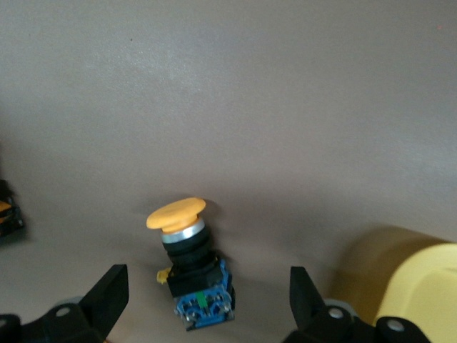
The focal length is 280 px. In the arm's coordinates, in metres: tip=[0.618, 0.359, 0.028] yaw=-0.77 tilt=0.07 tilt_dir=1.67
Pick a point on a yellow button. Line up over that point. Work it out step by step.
Yellow button: pixel (191, 271)
Spot straight below the gripper: (212, 271)
Offset right in the image ≈ -0.013 m
Offset up in the image ≈ 0.001 m
Image right, in the arm's axes = (cos(yaw), sin(yaw)) = (cos(-0.77), sin(-0.77)) = (0.718, -0.696)
Image up, in the arm's axes = (-sin(yaw), cos(yaw)) = (0.696, 0.718)
Move = offset right * image right + offset up * image up = -0.013 * (0.718, -0.696) + 0.001 * (0.696, 0.718) = (-0.009, 0.010) m
New position = tip + move = (0.618, 0.359) + (-0.009, 0.010) = (0.609, 0.369) m
Distance to move = sqrt((-0.009)^2 + 0.010^2) = 0.013 m
Lined up already (within 0.02 m)? 0.013 < 0.02, so yes
